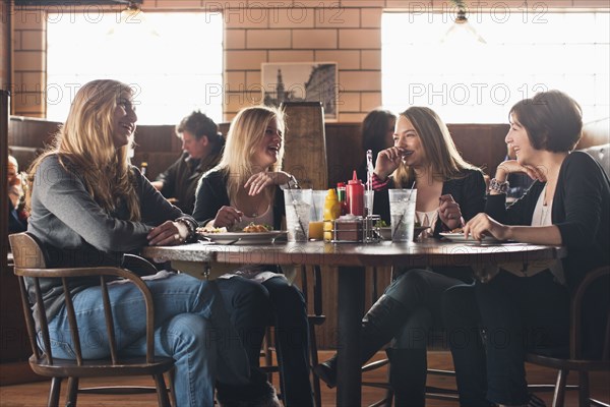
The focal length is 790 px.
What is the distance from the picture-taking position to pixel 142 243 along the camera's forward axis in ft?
7.71

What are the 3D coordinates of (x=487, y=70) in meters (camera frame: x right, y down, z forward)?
(1.65, -1.20, 7.20)

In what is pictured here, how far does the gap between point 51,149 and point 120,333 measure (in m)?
0.76

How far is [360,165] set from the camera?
554 centimetres

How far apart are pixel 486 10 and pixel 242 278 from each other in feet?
17.5

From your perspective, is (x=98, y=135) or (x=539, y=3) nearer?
(x=98, y=135)

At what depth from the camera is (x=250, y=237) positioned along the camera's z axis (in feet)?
7.79

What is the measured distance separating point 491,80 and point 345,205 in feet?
16.2

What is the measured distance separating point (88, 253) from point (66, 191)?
20cm

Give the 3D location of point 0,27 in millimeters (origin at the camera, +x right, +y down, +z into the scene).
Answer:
(-2727, -1571, 7117)

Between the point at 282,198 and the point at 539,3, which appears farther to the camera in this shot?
the point at 539,3

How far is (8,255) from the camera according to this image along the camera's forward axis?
4.29 meters

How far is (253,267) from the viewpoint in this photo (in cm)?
302

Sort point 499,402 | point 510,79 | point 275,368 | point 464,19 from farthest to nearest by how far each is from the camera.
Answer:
1. point 510,79
2. point 464,19
3. point 275,368
4. point 499,402

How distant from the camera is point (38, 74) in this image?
7.36 meters

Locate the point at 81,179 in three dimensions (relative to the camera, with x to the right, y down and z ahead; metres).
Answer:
(-0.68, -0.07, 2.44)

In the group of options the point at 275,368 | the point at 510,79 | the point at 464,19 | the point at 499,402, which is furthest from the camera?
the point at 510,79

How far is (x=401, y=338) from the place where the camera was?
257 cm

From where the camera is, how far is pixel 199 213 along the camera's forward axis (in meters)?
3.30

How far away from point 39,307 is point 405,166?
1.64 m

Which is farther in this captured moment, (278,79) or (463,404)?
(278,79)

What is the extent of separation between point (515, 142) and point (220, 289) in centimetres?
115

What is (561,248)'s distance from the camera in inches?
88.4
